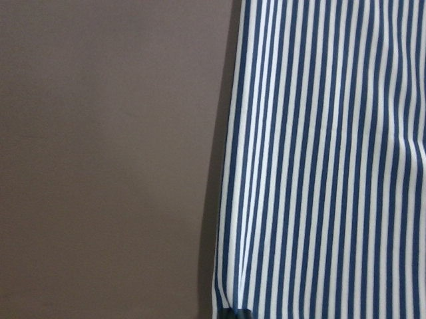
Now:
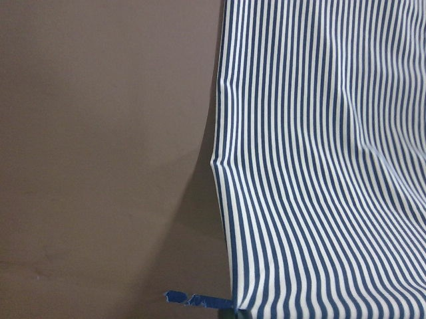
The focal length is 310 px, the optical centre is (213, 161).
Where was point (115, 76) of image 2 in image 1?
[131, 97]
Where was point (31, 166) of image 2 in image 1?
[10, 251]
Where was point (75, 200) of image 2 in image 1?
[80, 301]
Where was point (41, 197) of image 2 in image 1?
[28, 300]
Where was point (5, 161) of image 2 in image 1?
out of view
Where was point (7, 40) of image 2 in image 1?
out of view
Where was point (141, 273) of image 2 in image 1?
out of view
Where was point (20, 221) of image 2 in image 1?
out of view
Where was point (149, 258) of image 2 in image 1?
out of view
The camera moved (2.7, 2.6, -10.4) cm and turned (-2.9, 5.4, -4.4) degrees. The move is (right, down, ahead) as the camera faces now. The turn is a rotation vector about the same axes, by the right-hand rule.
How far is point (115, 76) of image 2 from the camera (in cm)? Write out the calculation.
In image 1: (131, 97)
Lens distortion: small
Without the rotation = (131, 97) rotated by (2.9, -5.4, 4.4) degrees = (104, 71)
Shift in x = 104 - 115 = -11 px
Pixels from centre = 104 - 213 = -109 px
Depth = (focal length * move right - pixels from centre * move ahead) / shift = (310 * 2.7 - (-109) * (-10.4)) / (-11) = (837 - 1133.6) / (-11) = -296.6 / (-11) = 27.0 cm
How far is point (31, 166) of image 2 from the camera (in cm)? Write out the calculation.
In image 1: (10, 251)
Lens distortion: small
Without the rotation = (10, 251) rotated by (2.9, -5.4, 4.4) degrees = (-38, 222)
Shift in x = -38 - 31 = -69 px
Pixels from centre = -38 - 213 = -251 px
Depth = (focal length * move right - pixels from centre * move ahead) / shift = (310 * 2.7 - (-251) * (-10.4)) / (-69) = (837 - 2610.4) / (-69) = -1773.4 / (-69) = 25.7 cm
